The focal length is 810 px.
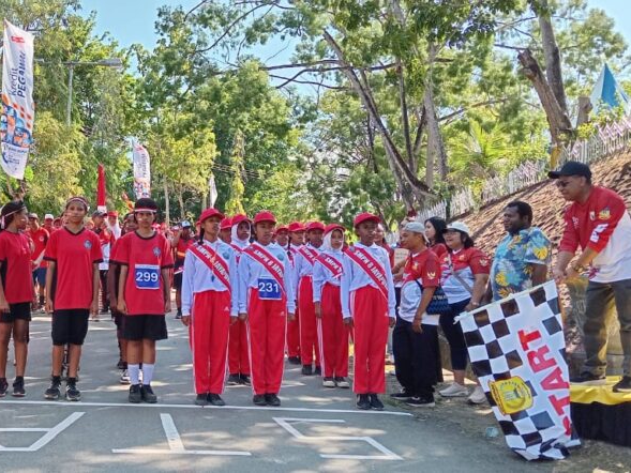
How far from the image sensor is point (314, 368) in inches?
453

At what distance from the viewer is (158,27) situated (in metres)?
23.1

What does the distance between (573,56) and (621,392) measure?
29283mm

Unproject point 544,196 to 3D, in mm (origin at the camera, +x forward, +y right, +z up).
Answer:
(16325, 4611, 808)

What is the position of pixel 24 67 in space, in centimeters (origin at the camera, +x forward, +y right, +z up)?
(1684, -607, 351)

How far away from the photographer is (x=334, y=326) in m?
10.4

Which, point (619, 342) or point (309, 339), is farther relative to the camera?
point (309, 339)

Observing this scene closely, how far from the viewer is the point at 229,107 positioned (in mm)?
22689

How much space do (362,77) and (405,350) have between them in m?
16.3

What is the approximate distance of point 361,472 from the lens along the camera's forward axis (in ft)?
19.8

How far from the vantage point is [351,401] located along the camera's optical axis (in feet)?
29.7

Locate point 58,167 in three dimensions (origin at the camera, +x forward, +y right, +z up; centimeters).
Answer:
(3088, -982, 264)

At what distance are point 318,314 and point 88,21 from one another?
38.7 meters

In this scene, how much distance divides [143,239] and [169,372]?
2845mm

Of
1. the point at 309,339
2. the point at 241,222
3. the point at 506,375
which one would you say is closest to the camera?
the point at 506,375

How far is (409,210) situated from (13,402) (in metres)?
15.2

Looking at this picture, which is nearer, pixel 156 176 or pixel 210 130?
pixel 210 130

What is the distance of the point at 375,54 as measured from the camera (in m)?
12.9

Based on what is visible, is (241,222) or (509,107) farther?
(509,107)

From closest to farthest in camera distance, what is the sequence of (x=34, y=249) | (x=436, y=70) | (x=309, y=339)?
(x=309, y=339) → (x=34, y=249) → (x=436, y=70)

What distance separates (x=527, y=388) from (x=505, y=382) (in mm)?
178

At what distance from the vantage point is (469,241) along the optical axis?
359 inches

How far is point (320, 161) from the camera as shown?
34.3 metres
